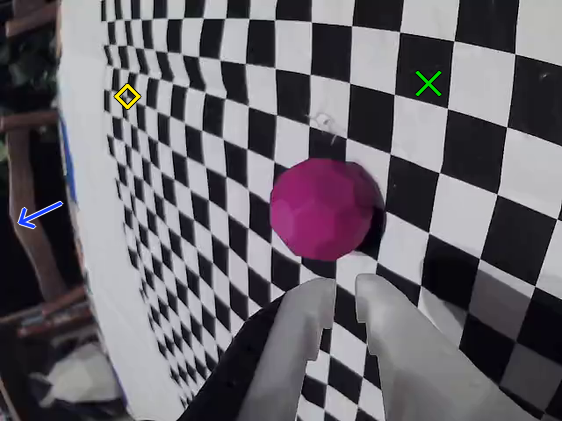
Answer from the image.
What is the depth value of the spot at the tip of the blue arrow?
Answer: It's about 729 millimetres away.
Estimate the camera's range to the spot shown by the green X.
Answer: Close to 135 millimetres.
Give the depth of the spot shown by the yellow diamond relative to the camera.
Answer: 323 millimetres.
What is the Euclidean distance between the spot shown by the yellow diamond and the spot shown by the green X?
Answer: Roughly 258 millimetres.
